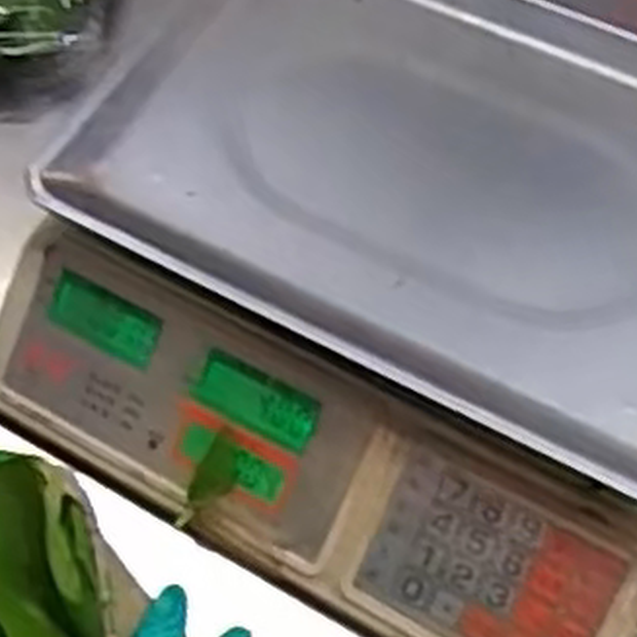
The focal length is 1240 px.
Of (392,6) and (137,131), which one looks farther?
(392,6)

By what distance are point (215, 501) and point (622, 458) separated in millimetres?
191

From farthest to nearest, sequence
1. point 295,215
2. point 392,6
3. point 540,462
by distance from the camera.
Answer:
point 392,6 → point 295,215 → point 540,462

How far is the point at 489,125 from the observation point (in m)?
0.63

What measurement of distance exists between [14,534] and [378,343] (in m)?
0.17

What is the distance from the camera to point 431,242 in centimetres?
59.1

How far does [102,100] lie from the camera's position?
1.998 feet

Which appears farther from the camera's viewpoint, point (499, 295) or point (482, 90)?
point (482, 90)

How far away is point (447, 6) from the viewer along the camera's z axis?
66.8cm

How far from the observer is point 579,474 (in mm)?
532

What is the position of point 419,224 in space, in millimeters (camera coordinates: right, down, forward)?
(49, -45, 596)

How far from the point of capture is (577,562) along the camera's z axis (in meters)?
0.54

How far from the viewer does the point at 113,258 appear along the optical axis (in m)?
0.58

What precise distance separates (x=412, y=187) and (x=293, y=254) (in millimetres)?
71

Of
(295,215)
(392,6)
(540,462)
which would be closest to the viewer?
(540,462)

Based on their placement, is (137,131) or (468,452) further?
(137,131)

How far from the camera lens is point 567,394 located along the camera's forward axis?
1.793 ft

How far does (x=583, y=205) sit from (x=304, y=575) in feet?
0.72

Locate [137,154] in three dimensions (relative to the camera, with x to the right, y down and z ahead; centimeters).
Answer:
(-8.8, -8.0, 59.7)

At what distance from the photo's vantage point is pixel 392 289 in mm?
577

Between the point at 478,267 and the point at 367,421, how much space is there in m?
0.09

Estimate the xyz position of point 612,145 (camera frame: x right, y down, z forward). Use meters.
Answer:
(0.147, -0.087, 0.618)

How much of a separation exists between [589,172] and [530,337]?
10.1cm
